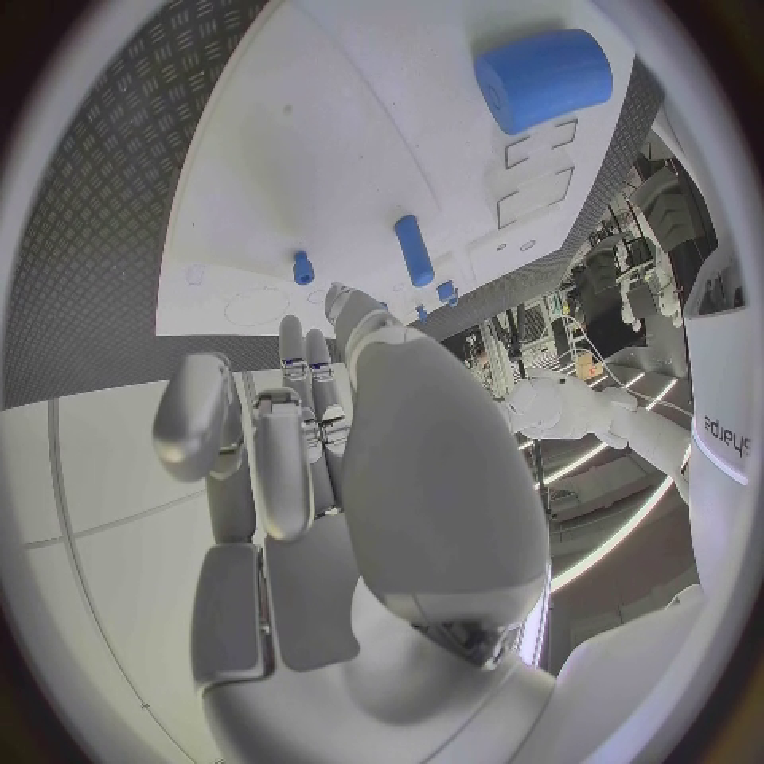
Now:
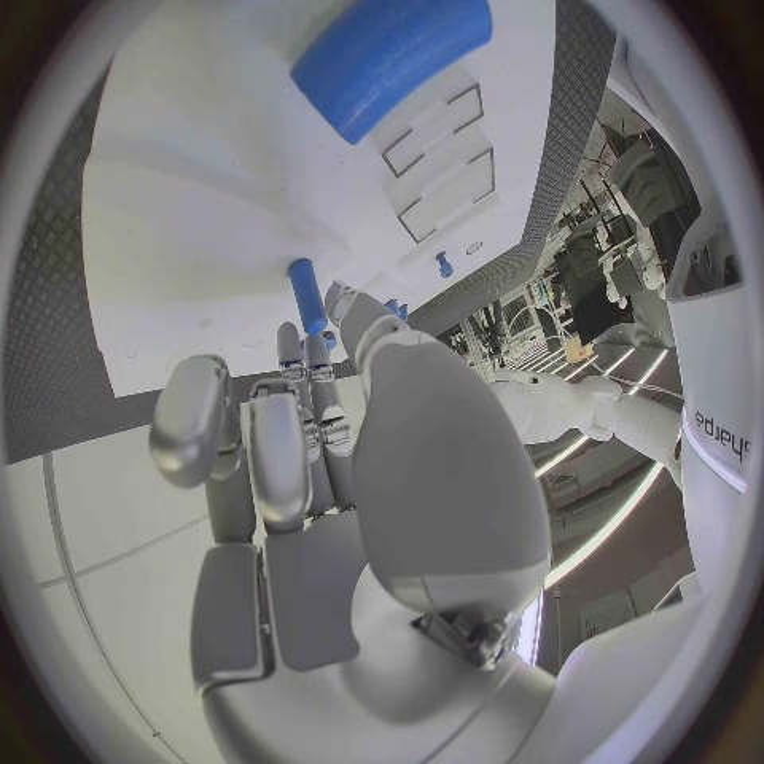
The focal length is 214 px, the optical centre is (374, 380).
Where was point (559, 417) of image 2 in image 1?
[582, 419]
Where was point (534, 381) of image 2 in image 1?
[561, 381]
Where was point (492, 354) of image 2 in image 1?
[513, 356]
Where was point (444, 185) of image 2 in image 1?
[534, 186]
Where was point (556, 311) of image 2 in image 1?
[570, 325]
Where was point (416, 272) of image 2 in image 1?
[477, 258]
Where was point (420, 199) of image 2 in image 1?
[517, 192]
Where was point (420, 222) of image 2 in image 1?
[507, 211]
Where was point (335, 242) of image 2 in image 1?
[436, 209]
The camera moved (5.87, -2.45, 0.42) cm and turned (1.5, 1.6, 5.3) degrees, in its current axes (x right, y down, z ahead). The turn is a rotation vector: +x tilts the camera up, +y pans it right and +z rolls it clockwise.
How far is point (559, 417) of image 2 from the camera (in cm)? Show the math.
Same point in image 1: (582, 419)
Lens distortion: too large to triangulate
Depth ≈ 31.6 cm
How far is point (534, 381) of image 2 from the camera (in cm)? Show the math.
Same point in image 1: (561, 381)
Lens distortion: too large to triangulate
Depth ≈ 32.8 cm
